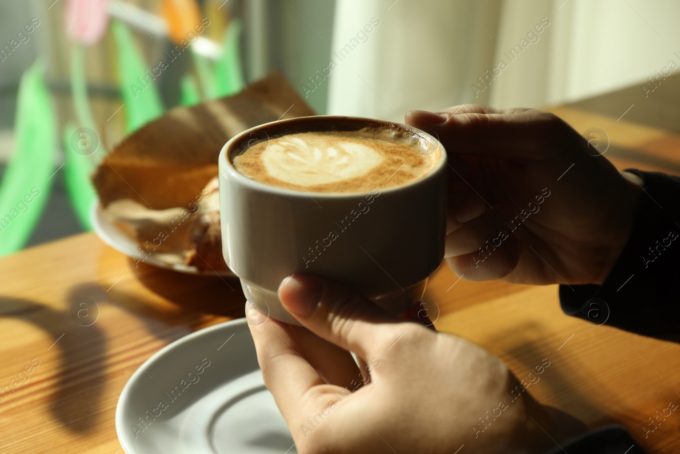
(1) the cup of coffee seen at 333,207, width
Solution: 9.4 centimetres
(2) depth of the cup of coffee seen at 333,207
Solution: 33.7 centimetres
